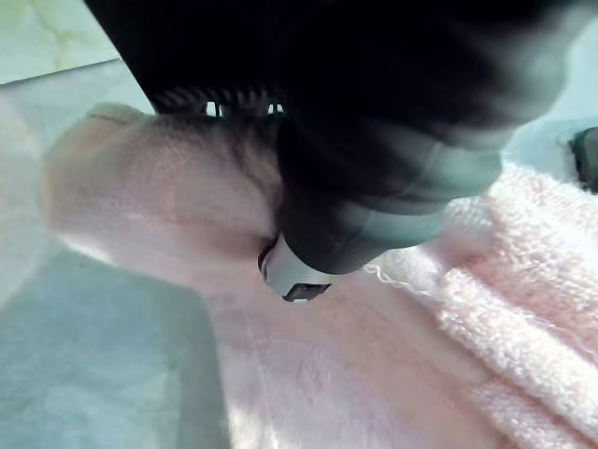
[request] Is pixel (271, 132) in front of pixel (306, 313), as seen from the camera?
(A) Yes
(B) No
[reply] A
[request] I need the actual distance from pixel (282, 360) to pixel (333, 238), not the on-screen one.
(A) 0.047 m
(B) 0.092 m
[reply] B
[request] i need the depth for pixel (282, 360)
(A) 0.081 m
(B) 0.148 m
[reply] B
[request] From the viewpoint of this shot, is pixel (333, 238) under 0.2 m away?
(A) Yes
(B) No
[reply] A
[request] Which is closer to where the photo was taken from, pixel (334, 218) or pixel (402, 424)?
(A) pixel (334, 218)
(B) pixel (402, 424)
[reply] A
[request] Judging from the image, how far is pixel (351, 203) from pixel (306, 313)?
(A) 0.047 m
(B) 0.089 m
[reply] B
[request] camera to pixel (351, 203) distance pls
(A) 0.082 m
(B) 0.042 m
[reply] A
